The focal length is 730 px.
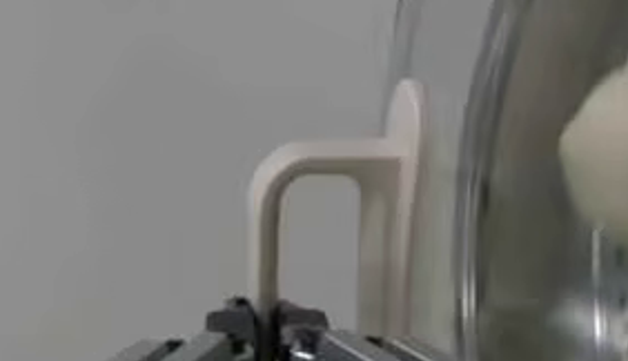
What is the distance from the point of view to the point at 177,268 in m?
0.580

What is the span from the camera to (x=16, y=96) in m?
0.544

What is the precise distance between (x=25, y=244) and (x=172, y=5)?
0.730 feet

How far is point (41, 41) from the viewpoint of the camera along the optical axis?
537 millimetres

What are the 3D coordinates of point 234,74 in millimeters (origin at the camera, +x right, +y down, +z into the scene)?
(-62, -81, 556)

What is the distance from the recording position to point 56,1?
53.3 centimetres

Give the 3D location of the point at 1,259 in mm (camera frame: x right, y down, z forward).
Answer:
(-252, 64, 567)

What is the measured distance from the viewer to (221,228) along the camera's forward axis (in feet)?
1.895

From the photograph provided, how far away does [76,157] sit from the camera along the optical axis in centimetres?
55.6

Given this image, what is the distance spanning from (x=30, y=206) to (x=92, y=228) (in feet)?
0.173

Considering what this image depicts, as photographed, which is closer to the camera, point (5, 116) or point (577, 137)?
point (577, 137)

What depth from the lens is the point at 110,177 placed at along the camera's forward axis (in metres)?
0.561

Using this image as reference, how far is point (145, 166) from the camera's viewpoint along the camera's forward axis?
56.2 cm

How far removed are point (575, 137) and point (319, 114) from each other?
27.3 cm

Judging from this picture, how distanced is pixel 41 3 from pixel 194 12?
0.387 feet

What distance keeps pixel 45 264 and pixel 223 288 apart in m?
0.144

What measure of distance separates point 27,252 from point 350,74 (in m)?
0.292

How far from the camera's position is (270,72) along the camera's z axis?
1.832ft

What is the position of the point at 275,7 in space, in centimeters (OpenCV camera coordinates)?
(-3.1, -13.1, 55.0)
